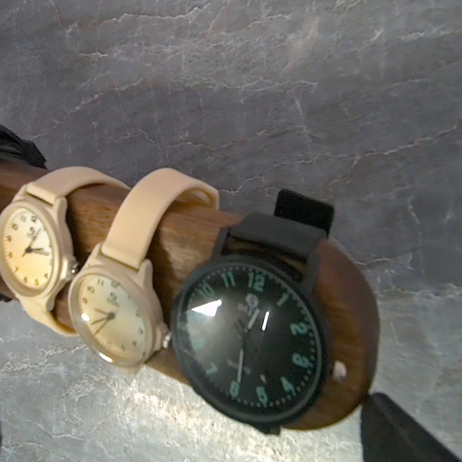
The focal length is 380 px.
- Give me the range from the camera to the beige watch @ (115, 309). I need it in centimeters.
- That's 11.1cm.
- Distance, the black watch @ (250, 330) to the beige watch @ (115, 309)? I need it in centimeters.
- Looks like 4.0cm.
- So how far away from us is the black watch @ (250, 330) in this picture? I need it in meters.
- 0.093m, roughly.
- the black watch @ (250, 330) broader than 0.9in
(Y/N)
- Y.
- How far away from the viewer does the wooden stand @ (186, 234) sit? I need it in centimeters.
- I'd say 10.9cm.
